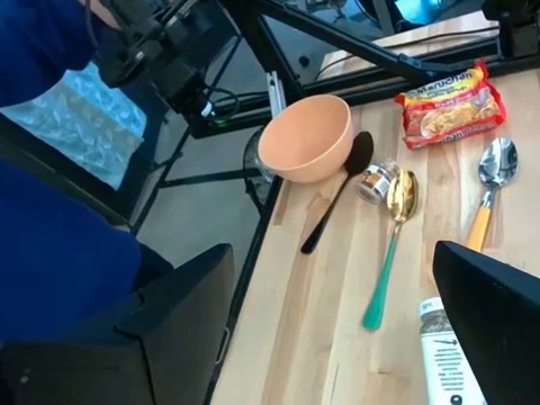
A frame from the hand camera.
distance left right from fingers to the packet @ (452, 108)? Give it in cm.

Roughly 18.3 cm right for the packet @ (452, 108).

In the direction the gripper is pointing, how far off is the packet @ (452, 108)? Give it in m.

Estimated 0.404 m.

